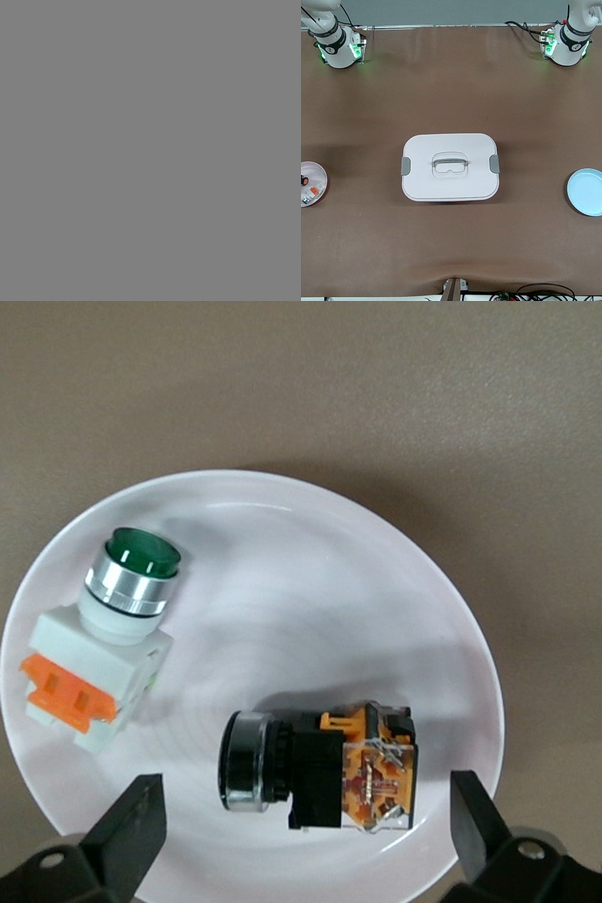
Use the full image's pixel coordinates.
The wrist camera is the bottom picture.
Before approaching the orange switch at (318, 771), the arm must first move 0.004 m to the right and 0.003 m up.
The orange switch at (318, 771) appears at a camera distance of 0.165 m.
